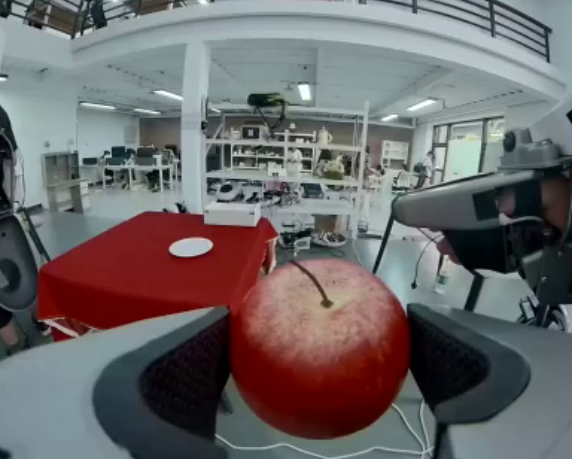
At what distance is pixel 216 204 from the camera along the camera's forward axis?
1112 mm

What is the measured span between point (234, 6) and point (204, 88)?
105.0 centimetres

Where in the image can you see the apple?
(318, 344)

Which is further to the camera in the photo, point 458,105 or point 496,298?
point 458,105

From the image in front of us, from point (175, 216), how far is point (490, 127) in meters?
6.174

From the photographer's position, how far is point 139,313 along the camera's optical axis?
1.888 ft

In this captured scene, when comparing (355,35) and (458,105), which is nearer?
(355,35)

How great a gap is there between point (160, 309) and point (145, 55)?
369.8 centimetres

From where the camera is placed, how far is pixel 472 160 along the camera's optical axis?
13.702 feet

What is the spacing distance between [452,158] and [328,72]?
13.461 ft

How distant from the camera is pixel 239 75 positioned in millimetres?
4129

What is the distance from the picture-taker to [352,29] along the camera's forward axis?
1860 millimetres

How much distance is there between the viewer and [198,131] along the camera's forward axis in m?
2.528

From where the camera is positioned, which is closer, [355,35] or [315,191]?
[355,35]

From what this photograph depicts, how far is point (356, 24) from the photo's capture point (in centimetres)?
182.9

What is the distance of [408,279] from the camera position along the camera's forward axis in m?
1.923

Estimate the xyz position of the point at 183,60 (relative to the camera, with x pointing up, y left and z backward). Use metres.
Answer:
(2.874, 1.908, -3.198)

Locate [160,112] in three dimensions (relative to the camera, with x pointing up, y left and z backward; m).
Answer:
(3.447, 3.995, -6.052)
